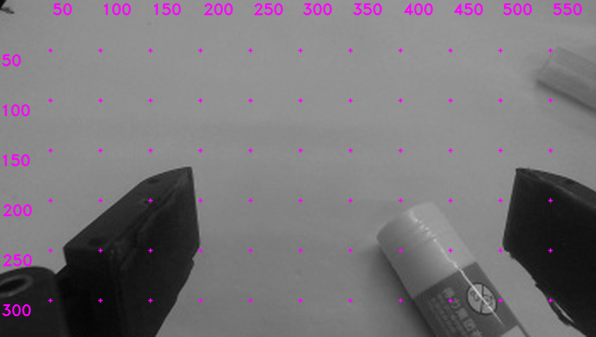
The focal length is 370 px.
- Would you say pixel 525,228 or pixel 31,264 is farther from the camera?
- Between pixel 31,264 and pixel 525,228, the one that lies farther from the camera is pixel 31,264.
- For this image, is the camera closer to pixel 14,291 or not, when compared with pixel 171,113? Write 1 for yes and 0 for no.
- 1
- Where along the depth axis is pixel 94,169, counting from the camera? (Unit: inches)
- The photo places pixel 94,169 at a depth of 6.3 inches.
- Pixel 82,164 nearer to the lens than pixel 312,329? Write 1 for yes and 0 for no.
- 0
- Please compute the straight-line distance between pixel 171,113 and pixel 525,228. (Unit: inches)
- Pixel 525,228 lies at a distance from pixel 171,113 of about 6.1 inches.
